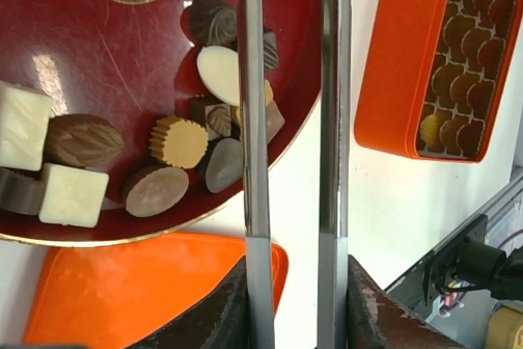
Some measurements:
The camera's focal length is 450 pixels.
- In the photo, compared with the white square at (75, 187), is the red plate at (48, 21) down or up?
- Up
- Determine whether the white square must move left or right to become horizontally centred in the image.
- Right
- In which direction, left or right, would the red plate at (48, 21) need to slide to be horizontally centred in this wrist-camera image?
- Right
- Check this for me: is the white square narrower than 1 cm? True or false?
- False
